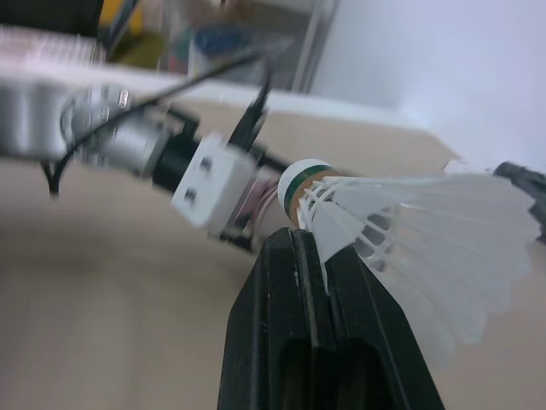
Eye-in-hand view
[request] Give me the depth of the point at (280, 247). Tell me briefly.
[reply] In camera coordinates, the point at (280, 247) has a depth of 74 mm.
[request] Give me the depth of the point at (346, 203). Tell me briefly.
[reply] In camera coordinates, the point at (346, 203) has a depth of 102 mm.
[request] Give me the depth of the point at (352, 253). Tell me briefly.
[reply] In camera coordinates, the point at (352, 253) has a depth of 75 mm.
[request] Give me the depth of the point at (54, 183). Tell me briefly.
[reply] In camera coordinates, the point at (54, 183) has a depth of 233 mm.
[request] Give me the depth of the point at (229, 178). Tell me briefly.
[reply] In camera coordinates, the point at (229, 178) has a depth of 192 mm.
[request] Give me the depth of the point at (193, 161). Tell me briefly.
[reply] In camera coordinates, the point at (193, 161) has a depth of 203 mm.
